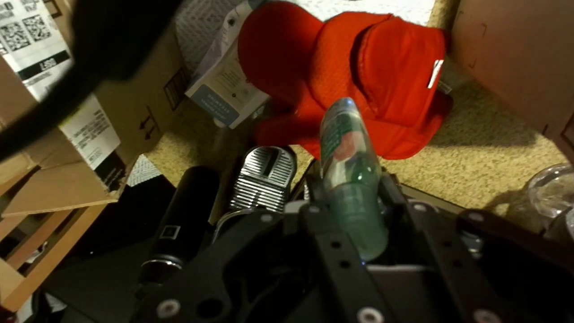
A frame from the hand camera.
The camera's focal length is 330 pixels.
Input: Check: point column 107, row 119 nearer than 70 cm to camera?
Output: Yes
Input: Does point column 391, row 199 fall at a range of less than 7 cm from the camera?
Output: No
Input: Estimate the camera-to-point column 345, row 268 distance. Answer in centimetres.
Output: Roughly 8.8 cm
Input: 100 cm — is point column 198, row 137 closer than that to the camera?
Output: Yes
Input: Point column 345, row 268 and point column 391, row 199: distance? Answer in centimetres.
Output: Roughly 6.8 cm
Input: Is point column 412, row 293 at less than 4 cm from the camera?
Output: No
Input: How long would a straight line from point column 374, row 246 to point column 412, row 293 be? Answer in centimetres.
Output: Roughly 5.1 cm
